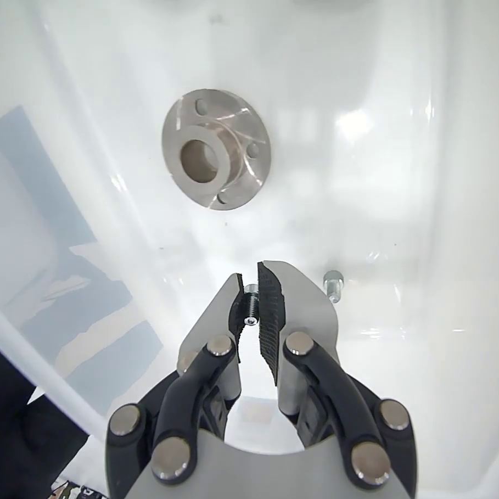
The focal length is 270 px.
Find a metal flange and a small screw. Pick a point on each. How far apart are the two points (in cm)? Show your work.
Metal flange: pixel (216, 148), depth ~ 11.1 cm
Small screw: pixel (249, 307), depth ~ 12.0 cm
Gap across the image ~ 6.9 cm
Depth gap = 12.0 - 11.1 = 0.9 cm
Distance = sqrt(gap across the image**2 + depth gap**2) = sqrt(6.9**2 + 0.9**2) = 7.0 cm
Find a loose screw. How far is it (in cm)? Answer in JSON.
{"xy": [333, 285], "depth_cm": 15.7}
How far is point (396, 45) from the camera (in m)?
0.10
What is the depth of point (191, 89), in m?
0.12
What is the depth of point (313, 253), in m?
0.16
